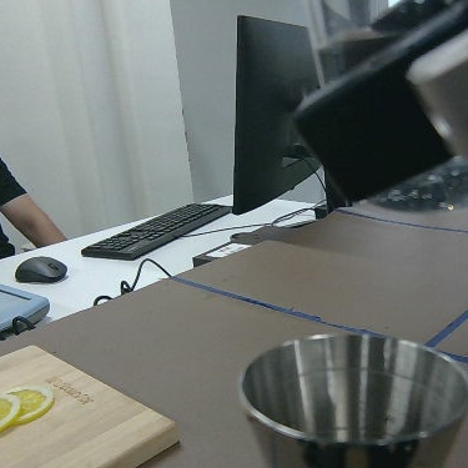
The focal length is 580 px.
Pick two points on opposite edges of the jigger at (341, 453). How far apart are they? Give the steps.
Real size ≈ 3.7 cm
Opposite edges: (262, 453), (448, 453)
Size in pixels = 448 − 262 = 186 px
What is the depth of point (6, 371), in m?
0.54
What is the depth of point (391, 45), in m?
0.10
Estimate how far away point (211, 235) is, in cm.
140.0
